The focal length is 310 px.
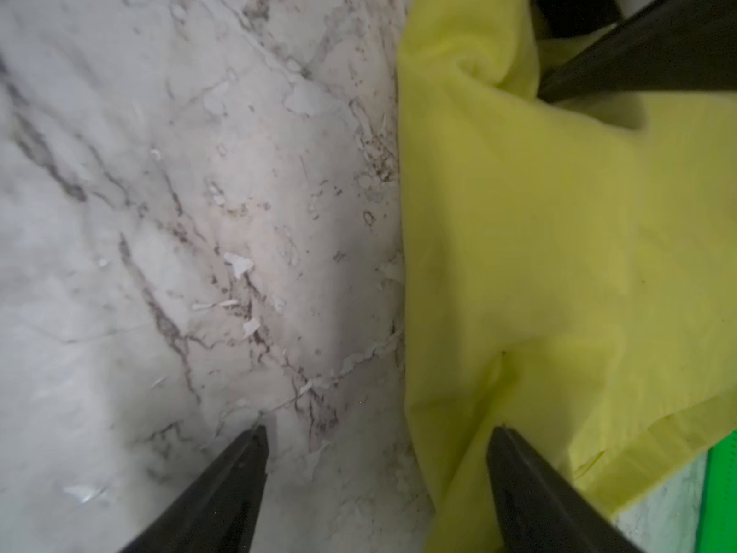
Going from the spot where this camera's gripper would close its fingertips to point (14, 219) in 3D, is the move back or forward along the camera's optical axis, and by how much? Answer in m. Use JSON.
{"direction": "back", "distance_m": 0.024}

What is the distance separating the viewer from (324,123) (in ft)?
0.328

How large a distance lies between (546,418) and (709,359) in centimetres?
24.9

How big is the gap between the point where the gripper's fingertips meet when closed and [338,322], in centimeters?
4.0

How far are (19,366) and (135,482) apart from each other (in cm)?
4.1

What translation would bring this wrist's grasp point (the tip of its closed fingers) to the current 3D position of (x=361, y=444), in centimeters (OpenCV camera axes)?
(-0.3, 1.1, 2.6)

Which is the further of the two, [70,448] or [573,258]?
[573,258]

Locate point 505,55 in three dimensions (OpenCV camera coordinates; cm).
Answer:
(4.4, -6.6, 9.8)

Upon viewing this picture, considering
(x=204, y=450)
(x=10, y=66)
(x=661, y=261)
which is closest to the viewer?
(x=10, y=66)

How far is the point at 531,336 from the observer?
0.358 ft

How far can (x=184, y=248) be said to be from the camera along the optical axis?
87mm

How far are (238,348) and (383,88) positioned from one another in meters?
0.095

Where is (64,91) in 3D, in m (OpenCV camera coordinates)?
(-0.072, -0.041, 0.072)

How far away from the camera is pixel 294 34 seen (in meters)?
0.093

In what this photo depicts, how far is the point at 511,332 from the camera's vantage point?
10.9cm

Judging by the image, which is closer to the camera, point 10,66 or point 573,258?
point 10,66

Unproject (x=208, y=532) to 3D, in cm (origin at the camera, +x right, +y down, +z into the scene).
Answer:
(-3.4, 5.1, 6.6)

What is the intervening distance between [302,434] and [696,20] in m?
0.154

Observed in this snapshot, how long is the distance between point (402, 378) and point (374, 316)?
2.9 cm

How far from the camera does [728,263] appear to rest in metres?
0.227

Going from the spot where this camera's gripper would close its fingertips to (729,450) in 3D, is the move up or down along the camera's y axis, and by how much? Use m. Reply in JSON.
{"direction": "down", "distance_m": 0.118}

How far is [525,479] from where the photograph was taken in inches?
2.97

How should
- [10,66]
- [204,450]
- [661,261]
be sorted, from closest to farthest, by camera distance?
1. [10,66]
2. [204,450]
3. [661,261]

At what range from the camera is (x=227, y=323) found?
94mm

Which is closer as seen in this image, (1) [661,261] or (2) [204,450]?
(2) [204,450]

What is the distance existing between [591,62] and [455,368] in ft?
0.333

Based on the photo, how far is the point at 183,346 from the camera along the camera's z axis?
90mm
